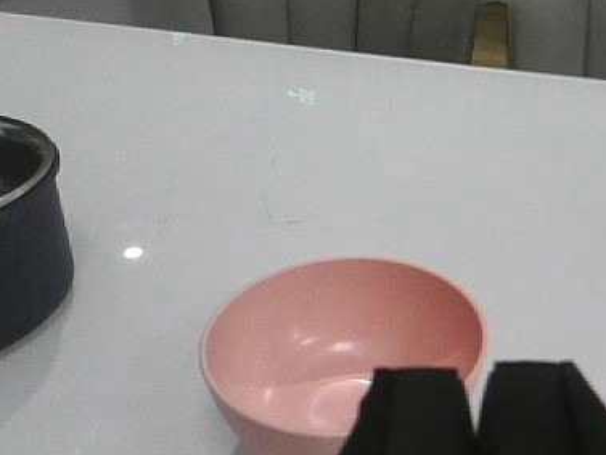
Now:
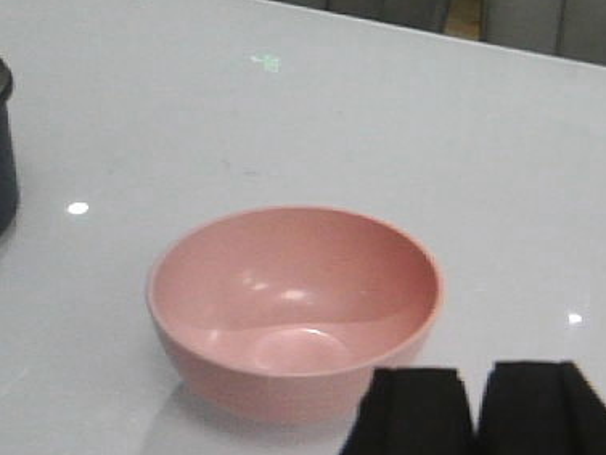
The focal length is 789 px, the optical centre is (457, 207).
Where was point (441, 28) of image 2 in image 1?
[468, 57]
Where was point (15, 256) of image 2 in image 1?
[73, 325]
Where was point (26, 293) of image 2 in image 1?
[86, 362]
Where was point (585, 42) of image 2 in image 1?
out of view
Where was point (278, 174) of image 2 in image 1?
[319, 222]
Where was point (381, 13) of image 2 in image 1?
[408, 46]
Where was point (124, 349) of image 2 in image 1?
[183, 412]
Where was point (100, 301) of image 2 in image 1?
[157, 365]
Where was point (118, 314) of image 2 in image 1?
[174, 376]
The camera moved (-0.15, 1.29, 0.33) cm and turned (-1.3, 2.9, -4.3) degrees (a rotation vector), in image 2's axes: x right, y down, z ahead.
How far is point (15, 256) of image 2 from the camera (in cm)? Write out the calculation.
Same point in image 1: (73, 325)
Lens distortion: small
With the camera's turn undone = (73, 325) rotated by (1.3, -2.9, 4.3) degrees = (16, 278)
Disparity in y = 278 - 256 = 22 px
Pixels from centre = 278 - 207 = 71 px
Depth = (focal length * move down - pixels from centre * move ahead) / disparity = (789 * 1.29 - 71 * 0.33) / 22 = (1017.81 - 23.43) / 22 = 994.38 / 22 = 45.2 cm
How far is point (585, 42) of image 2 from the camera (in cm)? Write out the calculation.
Same point in image 1: out of view, so can't triangulate
Depth by eye: about 128.4 cm
